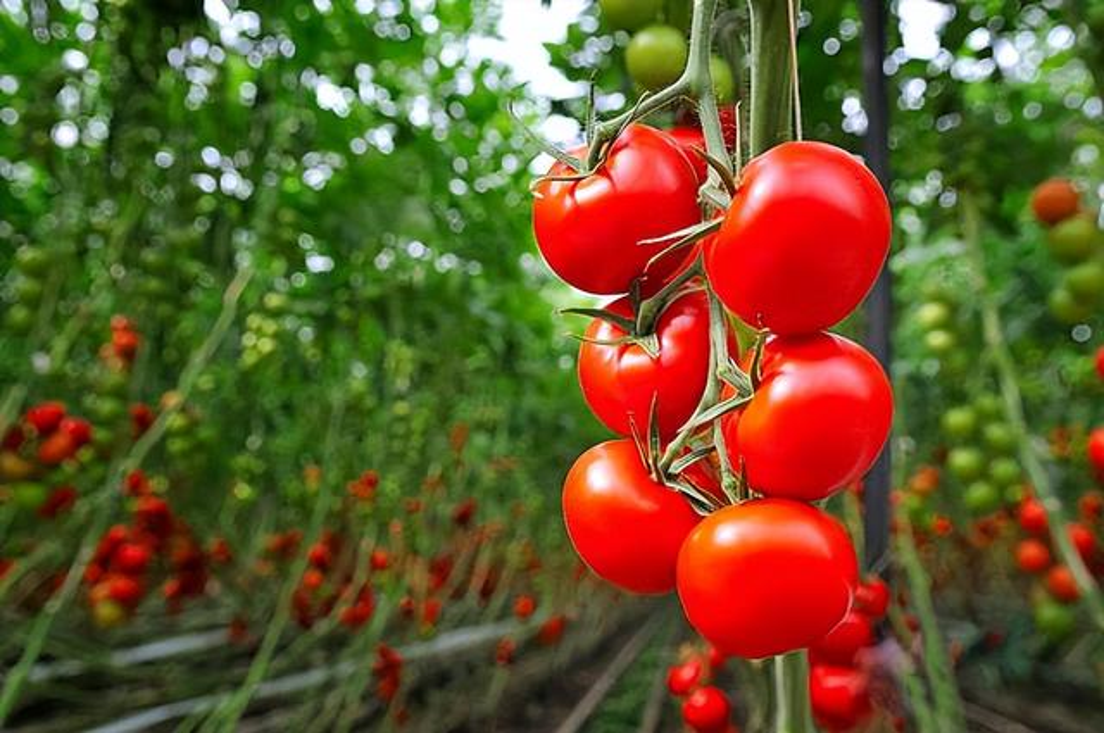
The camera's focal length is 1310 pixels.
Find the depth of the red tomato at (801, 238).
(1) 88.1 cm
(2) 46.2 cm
2

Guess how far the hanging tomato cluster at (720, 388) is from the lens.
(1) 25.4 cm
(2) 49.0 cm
2

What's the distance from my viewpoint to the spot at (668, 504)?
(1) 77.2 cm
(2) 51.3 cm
2

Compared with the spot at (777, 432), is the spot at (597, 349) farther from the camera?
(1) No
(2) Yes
2

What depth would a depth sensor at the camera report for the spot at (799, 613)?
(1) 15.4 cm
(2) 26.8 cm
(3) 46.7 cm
3

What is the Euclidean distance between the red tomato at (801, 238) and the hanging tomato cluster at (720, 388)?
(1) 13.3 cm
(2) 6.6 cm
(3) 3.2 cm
2

